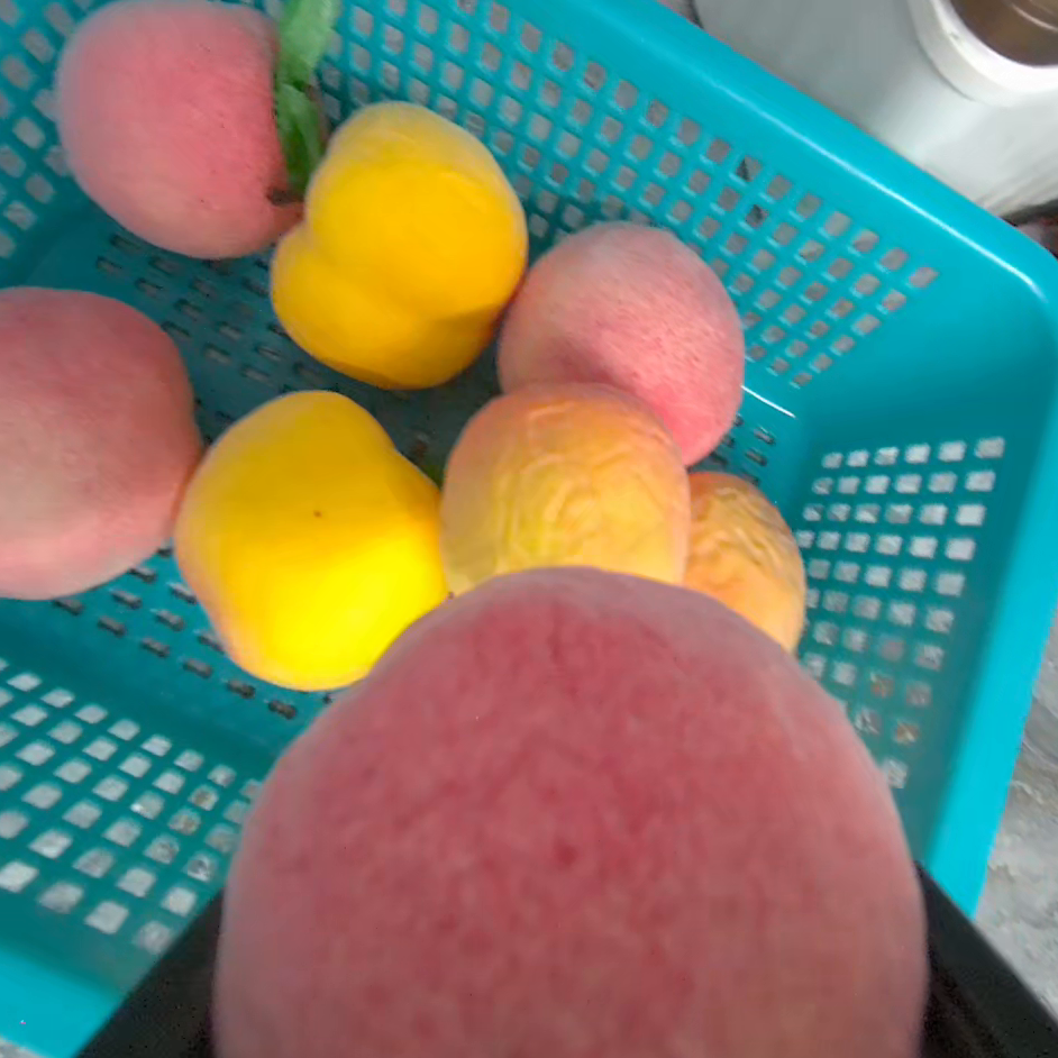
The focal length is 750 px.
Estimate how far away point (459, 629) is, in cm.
7.2
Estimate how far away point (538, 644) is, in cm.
7.0
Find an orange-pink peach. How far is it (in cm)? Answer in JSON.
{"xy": [574, 933], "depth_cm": 5.6}
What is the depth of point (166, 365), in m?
0.219
